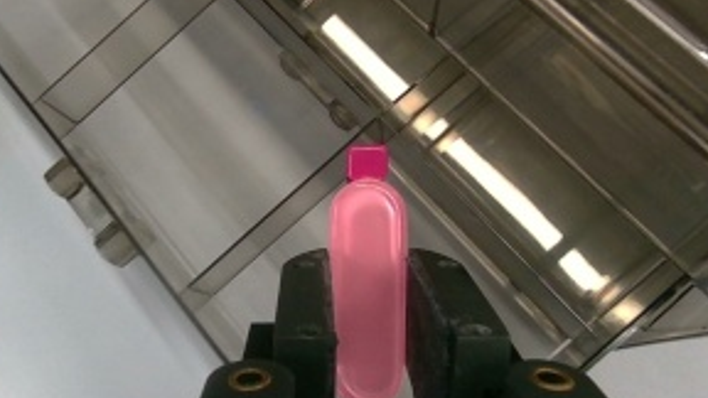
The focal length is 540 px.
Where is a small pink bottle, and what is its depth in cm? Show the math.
Pixel: (367, 210)
Endpoints: (333, 277), (404, 277)
Size in the image = 404 - 333 = 71 px
Actual size ≈ 1.3 cm
Depth = focal length × actual size / size in the image = 540 × 1.3 / 71 = 9.9 cm
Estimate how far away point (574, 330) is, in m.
0.167
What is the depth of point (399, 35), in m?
0.195
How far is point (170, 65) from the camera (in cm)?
20.3
